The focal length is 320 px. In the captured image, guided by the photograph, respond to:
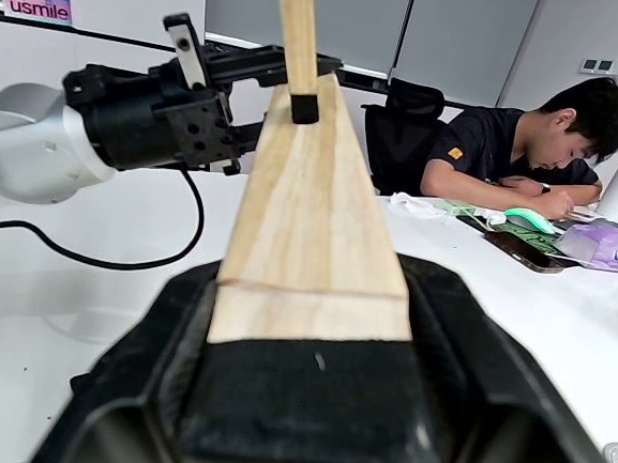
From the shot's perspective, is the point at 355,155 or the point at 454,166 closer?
the point at 355,155

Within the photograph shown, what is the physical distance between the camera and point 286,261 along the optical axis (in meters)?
0.076

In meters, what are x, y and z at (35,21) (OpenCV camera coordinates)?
(-0.940, -0.721, 1.122)

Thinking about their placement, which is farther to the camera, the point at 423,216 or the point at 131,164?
the point at 423,216

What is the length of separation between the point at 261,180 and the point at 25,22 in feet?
5.146

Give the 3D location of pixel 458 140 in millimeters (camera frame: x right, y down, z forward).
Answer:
(441, -266, 987)

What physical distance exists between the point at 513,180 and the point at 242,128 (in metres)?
1.127

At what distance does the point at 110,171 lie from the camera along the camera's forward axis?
0.195 metres

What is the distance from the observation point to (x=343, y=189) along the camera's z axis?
0.093 m

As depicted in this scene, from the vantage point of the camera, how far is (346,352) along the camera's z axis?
5.9cm

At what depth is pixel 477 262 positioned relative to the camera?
0.584 m

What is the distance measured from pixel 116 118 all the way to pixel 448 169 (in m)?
0.914

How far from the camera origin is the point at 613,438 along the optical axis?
28.3 cm

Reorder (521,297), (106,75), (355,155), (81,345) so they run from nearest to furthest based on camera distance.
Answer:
(355,155) < (106,75) < (81,345) < (521,297)

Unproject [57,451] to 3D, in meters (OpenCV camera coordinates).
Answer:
(-0.036, 0.032, 0.044)

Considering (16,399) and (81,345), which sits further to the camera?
(81,345)

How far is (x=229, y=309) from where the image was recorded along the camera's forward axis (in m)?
0.067

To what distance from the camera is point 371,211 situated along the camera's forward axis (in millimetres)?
88

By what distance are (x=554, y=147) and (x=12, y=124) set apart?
1191 mm

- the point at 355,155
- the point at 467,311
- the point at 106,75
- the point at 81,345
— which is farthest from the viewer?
the point at 81,345

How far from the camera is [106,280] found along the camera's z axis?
1.115 ft

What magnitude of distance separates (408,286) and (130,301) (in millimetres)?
326

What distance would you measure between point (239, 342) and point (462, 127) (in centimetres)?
111.0
